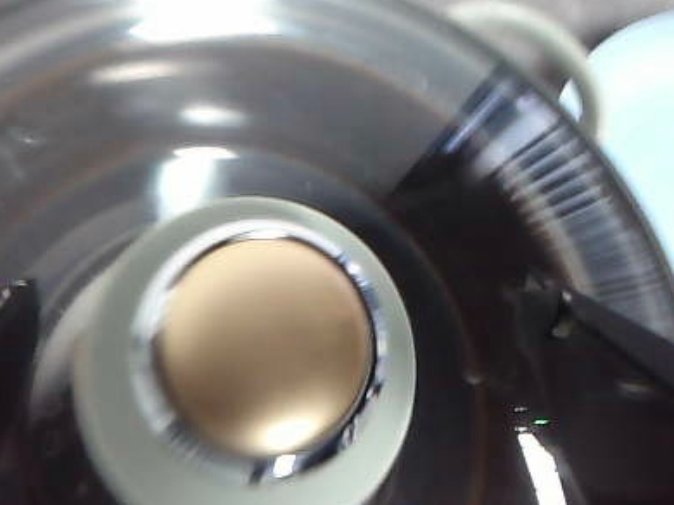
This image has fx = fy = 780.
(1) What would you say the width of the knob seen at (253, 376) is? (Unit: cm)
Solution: 3.8 centimeters
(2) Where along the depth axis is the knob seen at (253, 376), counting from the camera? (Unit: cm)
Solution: 13.4 centimeters
